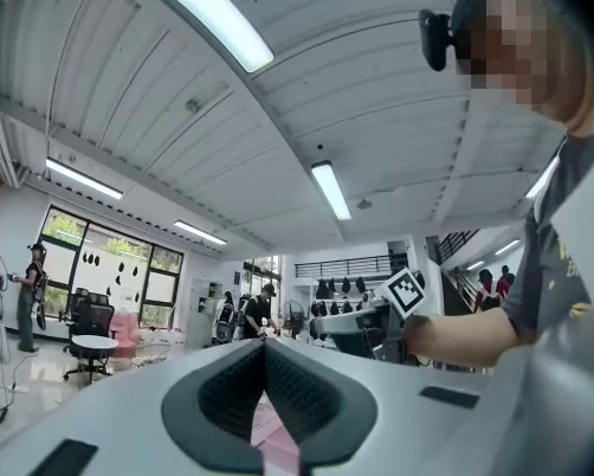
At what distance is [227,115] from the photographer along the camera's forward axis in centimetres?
145.7

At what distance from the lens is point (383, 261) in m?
6.646

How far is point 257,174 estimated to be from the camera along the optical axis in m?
2.278

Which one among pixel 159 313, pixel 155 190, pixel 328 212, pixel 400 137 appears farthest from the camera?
pixel 159 313

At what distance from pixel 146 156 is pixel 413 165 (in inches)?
132.91

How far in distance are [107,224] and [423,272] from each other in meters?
6.670

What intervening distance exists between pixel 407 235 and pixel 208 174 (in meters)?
3.776

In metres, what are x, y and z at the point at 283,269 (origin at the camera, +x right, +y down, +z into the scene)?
(-0.397, 0.941, 5.297)

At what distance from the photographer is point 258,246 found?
4.298 m

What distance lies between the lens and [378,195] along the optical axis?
275.0cm

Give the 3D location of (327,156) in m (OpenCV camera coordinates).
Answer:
(0.367, -0.945, 2.039)

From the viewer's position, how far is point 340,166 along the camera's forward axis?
7.164 ft

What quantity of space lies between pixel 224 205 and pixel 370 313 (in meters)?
3.051

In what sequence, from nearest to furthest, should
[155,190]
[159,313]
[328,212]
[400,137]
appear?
1. [400,137]
2. [155,190]
3. [328,212]
4. [159,313]

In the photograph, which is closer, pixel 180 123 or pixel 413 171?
pixel 180 123

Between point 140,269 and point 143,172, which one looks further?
point 140,269

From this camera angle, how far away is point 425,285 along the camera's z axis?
3020mm

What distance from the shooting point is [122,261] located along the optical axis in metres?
2.910

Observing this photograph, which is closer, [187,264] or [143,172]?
[143,172]

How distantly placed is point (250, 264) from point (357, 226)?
3155 millimetres

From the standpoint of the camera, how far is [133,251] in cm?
318.9

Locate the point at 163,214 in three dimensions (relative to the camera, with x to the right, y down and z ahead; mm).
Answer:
(-2712, -540, 3064)

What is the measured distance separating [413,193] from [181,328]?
559.3cm
